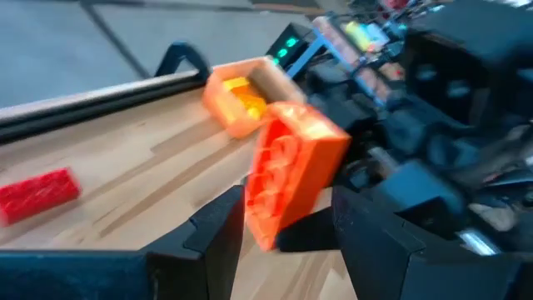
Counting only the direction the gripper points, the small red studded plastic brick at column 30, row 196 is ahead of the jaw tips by 12.6 cm.
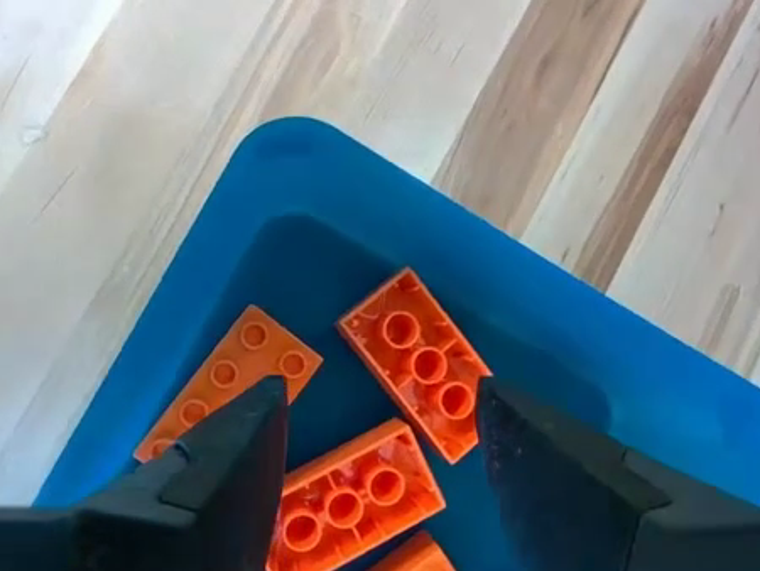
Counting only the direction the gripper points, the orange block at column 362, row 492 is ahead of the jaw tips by 6.6 cm.
